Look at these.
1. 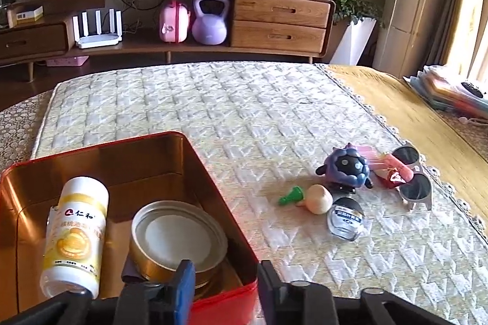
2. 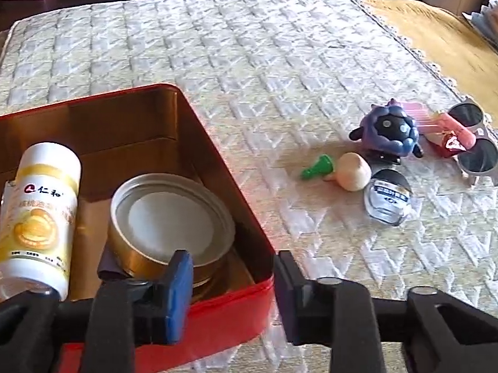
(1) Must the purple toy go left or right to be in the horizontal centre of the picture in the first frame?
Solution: left
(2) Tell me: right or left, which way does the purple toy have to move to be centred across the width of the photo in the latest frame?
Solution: left
